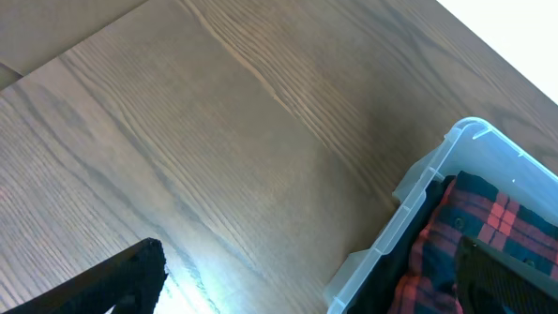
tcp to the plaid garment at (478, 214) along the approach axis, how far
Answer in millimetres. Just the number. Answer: 205
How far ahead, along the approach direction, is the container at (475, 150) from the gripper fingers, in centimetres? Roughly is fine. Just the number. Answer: 25
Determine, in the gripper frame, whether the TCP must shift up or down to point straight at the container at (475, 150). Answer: down
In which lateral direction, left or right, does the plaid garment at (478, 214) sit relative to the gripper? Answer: right
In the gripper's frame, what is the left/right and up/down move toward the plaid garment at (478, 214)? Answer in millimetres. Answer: 202 to the right / 150 down
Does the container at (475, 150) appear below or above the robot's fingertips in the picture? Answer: above
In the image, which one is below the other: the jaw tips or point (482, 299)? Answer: point (482, 299)
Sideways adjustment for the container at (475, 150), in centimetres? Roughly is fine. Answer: 21 to the right
